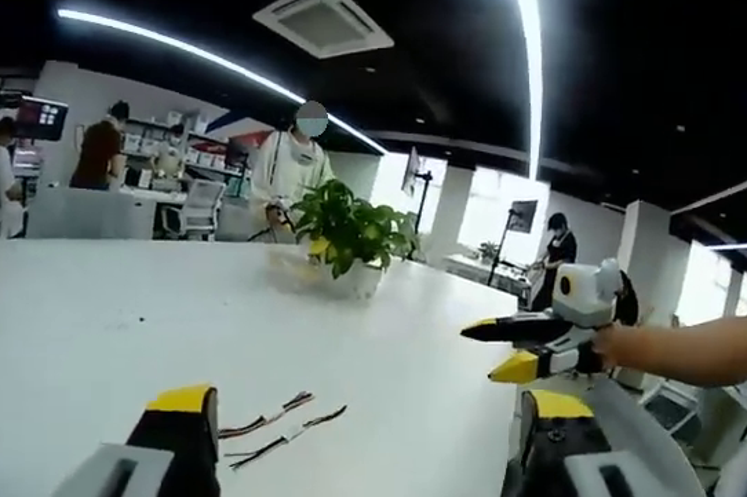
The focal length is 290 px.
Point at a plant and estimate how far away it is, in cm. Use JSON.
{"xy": [345, 226], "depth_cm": 79.0}
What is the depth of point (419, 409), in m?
0.399
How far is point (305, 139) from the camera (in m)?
1.654
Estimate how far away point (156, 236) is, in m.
2.366
